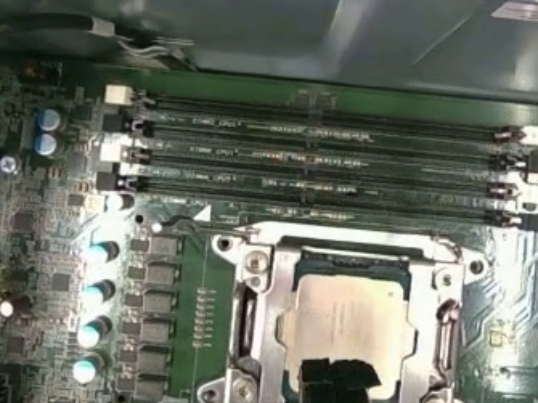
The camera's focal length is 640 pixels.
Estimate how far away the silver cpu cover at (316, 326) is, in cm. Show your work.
Actual span ~ 8.3 cm
Opposite edges: (231, 319), (459, 338)
Span in pixels = sqrt((459 - 231)**2 + (338 - 319)**2) = 229 px
Distance = focal length * actual span / span in pixels = 640 * 8.3 / 229 = 23.2 cm
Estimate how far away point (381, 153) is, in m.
0.237
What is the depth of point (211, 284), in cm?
23.5
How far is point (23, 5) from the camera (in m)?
0.175
